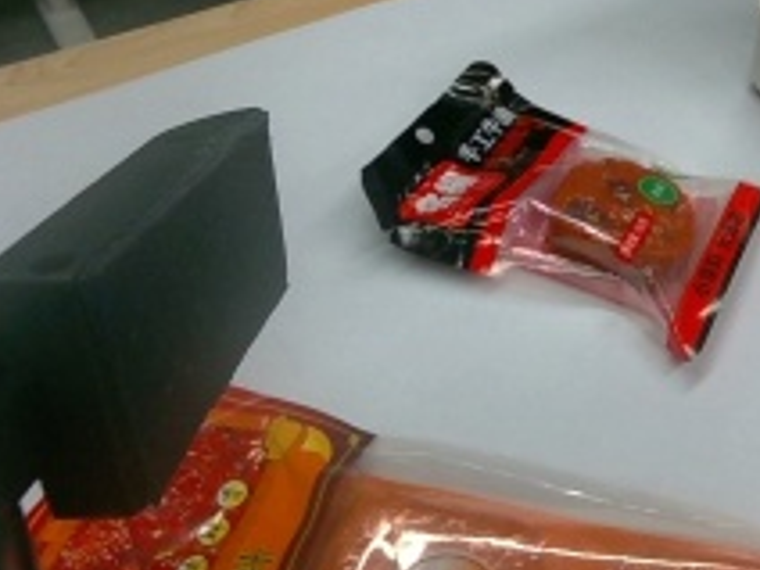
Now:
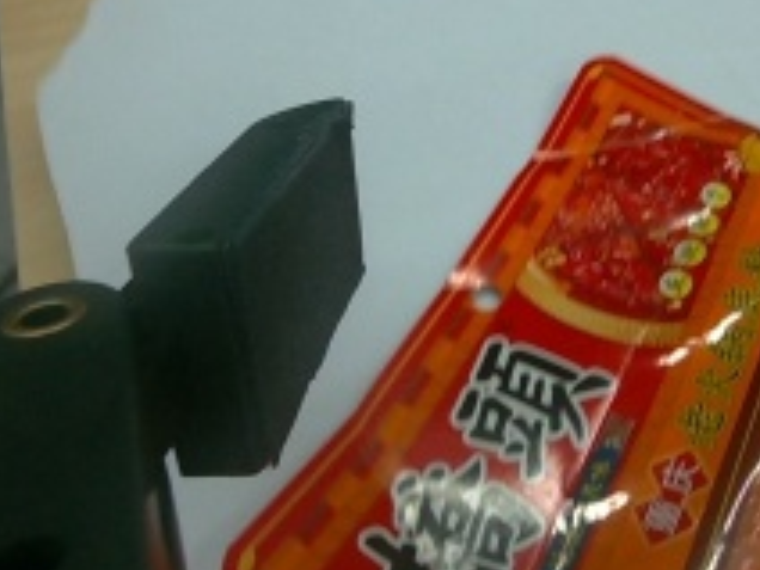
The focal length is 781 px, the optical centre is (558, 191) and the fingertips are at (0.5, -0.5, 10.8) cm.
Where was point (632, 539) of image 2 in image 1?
out of view
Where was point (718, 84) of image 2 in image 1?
[266, 358]
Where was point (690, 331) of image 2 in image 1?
out of view
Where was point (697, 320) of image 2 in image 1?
out of view
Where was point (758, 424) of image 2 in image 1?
out of view
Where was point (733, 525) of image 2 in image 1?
out of view
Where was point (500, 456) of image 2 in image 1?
out of view
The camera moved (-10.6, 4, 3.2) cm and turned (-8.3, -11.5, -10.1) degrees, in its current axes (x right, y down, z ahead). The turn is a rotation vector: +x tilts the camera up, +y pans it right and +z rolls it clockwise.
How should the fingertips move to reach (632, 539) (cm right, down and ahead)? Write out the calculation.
In image 1: out of view, so can't triangulate
Estimated depth ≈ 16.1 cm
Right of the camera = (x - centre x) × depth / focal length = (632 - 558) × 16.1 / 781 = 1.5 cm
Down from the camera = (y - centre y) × depth / focal length = (539 - 191) × 16.1 / 781 = 7.2 cm
Offset = (right, down, depth) - fingertips = (1.5, 7.2, 16.1) - (0.5, -0.5, 10.8) = (1.0, 7.7, 5.3) cm
Between the fingers? no
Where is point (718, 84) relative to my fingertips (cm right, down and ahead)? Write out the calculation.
In image 1: (266, 358)
Lens distortion: small
Corrected for the turn = (266, 358) rotated by (8.3, 11.5, 10.1) degrees = (424, 200)
Disparity in x = 424 - 718 = -294 px
Pixels from centre = 424 - 558 = -134 px
Depth = (focal length × move right - pixels from centre × move ahead) / disparity = (781 × (-10.6) - (-134) × 3.2) / (-294) = (-8278.6 - (-428.8)) / (-294) = -7849.8 / (-294) = 26.7 cm
Right of the camera = (x - centre x) × depth / focal length = (718 - 558) × 26.7 / 781 = 5.5 cm
Down from the camera = (y - centre y) × depth / focal length = (84 - 191) × 26.7 / 781 = -3.7 cm
Offset = (right, down, depth) - fingertips = (5.5, -3.7, 26.7) - (0.5, -0.5, 10.8) = (5.0, -3.2, 15.9) cm
Between the fingers? no
